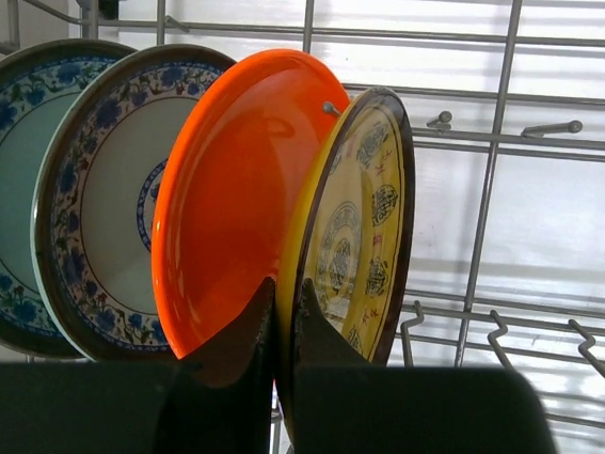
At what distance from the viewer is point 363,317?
20.8cm

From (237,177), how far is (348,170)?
0.155ft

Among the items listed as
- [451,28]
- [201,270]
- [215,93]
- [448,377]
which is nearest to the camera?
[448,377]

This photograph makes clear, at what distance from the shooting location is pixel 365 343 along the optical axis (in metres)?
0.207

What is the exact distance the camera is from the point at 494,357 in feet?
0.904

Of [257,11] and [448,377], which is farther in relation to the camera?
[257,11]

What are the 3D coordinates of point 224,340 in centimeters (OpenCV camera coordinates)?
(-1.7, 2.5, 9.0)

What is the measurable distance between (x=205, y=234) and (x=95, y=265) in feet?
0.163

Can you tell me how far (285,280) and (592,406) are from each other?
274 mm

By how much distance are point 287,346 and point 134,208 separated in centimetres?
11.0

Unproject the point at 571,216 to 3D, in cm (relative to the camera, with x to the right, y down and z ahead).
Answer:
(16.6, -0.7, 25.6)

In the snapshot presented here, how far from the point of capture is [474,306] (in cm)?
27.1

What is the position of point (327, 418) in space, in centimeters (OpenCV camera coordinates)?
(0.2, 1.4, 3.1)

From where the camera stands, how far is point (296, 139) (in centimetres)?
19.1

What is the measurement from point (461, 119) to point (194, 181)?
17.9 cm

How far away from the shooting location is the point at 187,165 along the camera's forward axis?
0.138 metres

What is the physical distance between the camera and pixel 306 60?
176mm

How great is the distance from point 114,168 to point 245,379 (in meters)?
0.135

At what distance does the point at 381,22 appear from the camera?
0.827 ft

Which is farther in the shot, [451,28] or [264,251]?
[451,28]

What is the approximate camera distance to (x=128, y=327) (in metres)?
0.185

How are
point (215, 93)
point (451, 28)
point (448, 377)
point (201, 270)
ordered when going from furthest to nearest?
point (451, 28), point (201, 270), point (215, 93), point (448, 377)

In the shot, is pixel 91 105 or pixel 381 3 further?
pixel 381 3
